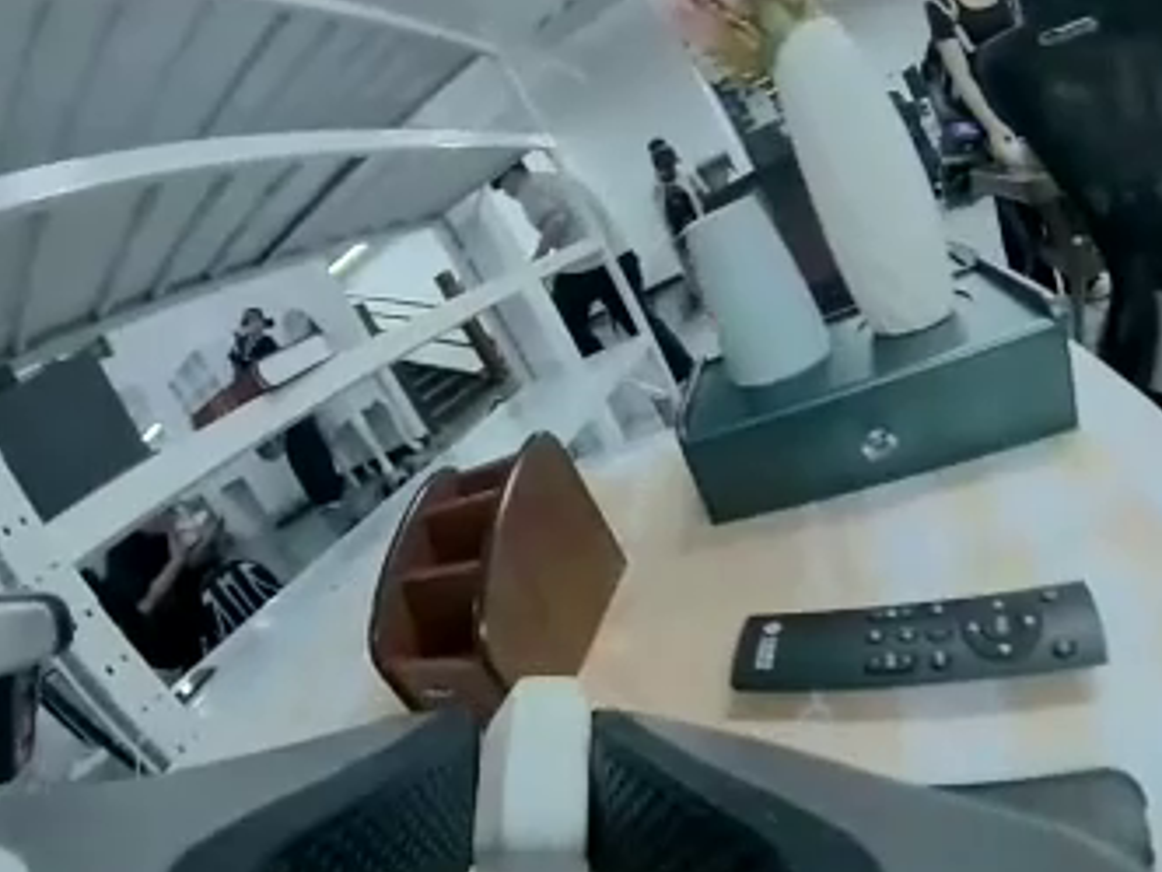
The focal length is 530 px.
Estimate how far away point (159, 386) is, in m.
3.843
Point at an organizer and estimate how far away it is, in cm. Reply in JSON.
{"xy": [481, 576], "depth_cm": 27.0}
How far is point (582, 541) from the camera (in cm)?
34.4
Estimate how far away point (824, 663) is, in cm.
20.0
